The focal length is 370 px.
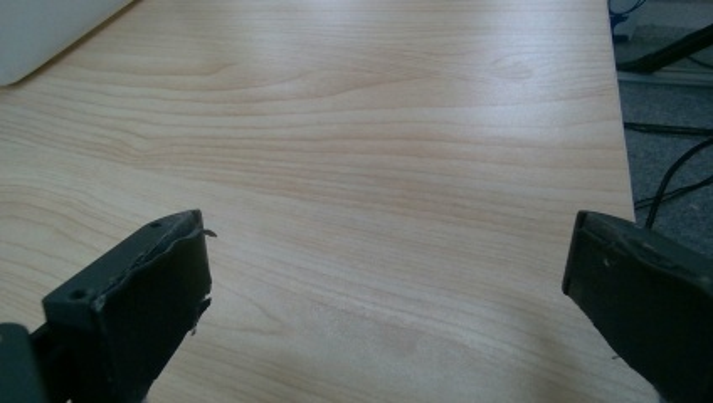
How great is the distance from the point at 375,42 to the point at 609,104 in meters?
0.120

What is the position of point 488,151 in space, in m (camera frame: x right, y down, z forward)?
(0.053, -0.020, 0.147)

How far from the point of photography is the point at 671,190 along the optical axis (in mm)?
923

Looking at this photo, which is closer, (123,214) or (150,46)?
(123,214)

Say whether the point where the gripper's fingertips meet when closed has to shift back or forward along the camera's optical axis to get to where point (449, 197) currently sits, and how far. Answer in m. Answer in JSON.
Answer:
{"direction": "forward", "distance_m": 0.023}

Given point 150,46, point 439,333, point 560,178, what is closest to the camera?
point 439,333

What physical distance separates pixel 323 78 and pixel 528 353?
155 millimetres

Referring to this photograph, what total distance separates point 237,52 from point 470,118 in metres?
0.146

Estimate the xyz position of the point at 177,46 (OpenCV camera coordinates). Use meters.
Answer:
(-0.116, -0.101, 0.236)

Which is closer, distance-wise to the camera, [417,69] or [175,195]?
[175,195]

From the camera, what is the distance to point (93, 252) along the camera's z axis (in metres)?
0.142

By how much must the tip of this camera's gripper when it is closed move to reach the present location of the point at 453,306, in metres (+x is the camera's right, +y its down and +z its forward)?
(0.021, 0.026, -0.001)

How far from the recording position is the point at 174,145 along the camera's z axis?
175 mm

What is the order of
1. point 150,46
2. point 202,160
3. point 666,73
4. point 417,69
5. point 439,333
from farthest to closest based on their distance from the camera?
point 666,73
point 150,46
point 417,69
point 202,160
point 439,333

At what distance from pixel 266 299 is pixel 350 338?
31mm

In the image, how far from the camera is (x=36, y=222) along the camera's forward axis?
15.6 cm

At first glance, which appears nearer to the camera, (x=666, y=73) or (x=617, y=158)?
(x=617, y=158)

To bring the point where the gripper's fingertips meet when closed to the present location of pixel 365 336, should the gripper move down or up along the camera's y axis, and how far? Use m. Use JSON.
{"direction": "down", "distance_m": 0.034}

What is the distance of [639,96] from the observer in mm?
1131

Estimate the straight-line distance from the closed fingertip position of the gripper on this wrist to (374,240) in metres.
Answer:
0.018

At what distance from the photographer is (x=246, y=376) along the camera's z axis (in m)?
0.106

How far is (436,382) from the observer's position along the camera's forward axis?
0.326ft

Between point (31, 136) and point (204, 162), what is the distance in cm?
11.2

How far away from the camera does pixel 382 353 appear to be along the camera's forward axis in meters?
0.106

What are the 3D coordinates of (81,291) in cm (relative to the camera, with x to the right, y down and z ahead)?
(-4.2, 1.4, 5.6)

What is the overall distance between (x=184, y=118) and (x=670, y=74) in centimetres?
151.6

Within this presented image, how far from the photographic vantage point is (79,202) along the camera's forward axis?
16.0 centimetres
